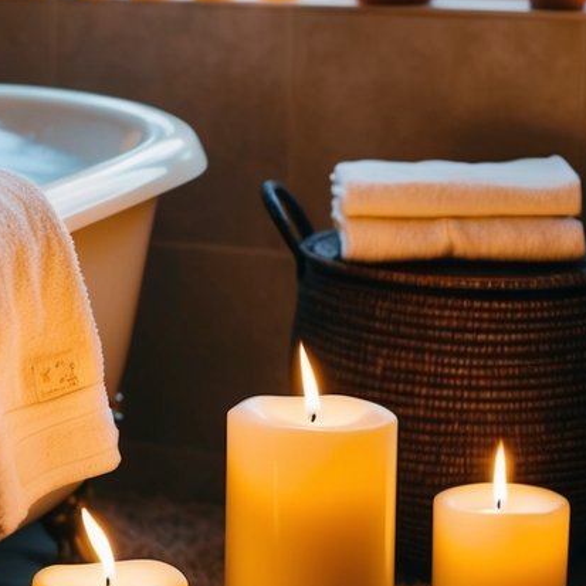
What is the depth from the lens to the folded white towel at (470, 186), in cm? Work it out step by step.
Opposite edges: (330, 190), (581, 186)
True size across the view ~ 32.8 cm
Apparent size = sqrt((581 - 330)**2 + (190 - 186)**2) = 251 px
Focal length ~ 1920 px
Depth = focal length * true size / apparent size = 1920 * 32.8 / 251 = 250.9 cm
